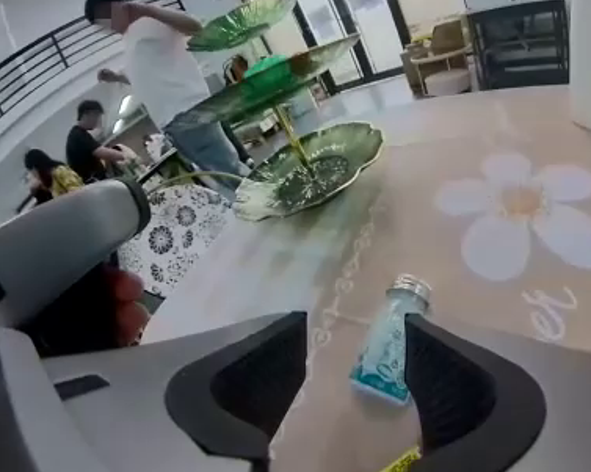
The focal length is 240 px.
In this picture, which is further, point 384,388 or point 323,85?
point 323,85

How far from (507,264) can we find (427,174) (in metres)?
0.15

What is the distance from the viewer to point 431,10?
191.3 centimetres

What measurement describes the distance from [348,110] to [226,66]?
2660mm

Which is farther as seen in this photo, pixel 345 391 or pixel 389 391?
pixel 345 391

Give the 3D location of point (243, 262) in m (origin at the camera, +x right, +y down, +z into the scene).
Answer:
(-0.070, 0.036, 0.331)

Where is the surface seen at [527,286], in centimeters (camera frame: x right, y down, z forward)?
(16.2, 4.4, 12.1)

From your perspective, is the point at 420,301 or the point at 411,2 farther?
the point at 411,2

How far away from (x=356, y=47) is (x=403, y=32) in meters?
0.80

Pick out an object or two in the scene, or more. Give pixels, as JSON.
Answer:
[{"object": "little bottle", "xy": [384, 352]}]

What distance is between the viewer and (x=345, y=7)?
249.8 cm

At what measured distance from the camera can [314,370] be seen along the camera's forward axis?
0.598ft

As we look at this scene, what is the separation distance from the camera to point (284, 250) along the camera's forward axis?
30.5 centimetres

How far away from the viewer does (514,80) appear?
1186 mm

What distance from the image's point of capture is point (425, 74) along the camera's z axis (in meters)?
1.81

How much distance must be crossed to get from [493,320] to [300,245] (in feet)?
0.71

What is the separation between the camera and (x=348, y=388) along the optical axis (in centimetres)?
15.9

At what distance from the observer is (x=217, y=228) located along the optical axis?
86.6 centimetres
